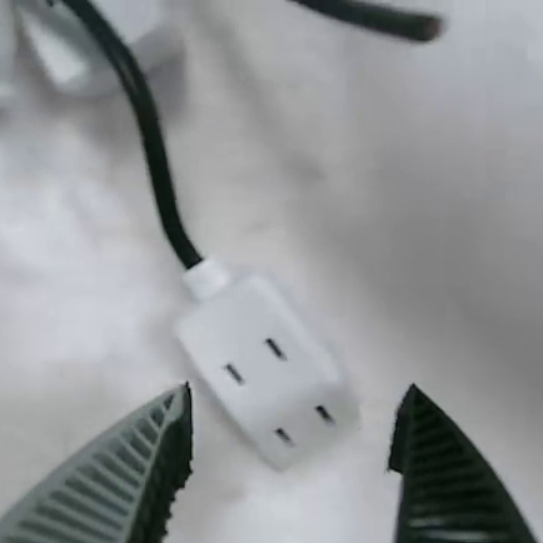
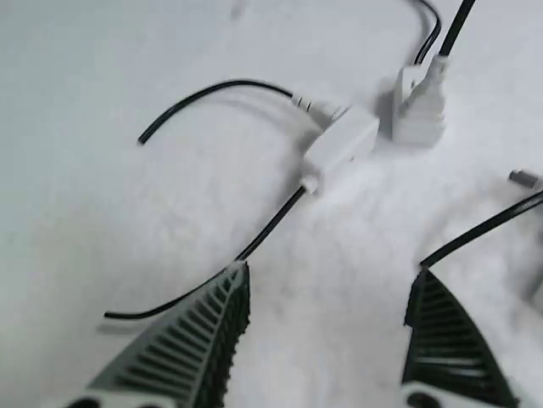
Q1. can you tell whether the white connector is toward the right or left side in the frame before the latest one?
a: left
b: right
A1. a

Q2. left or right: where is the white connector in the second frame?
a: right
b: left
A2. a

